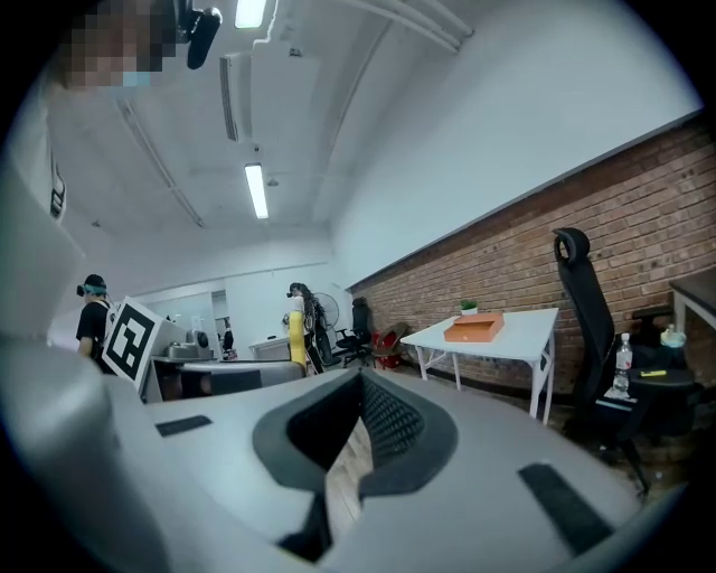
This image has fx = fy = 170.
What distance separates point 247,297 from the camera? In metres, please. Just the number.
3.10
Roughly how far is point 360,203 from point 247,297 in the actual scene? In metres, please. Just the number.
2.84
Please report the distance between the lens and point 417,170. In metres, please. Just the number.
1.38
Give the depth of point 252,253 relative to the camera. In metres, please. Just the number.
3.29
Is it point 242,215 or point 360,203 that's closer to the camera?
point 360,203
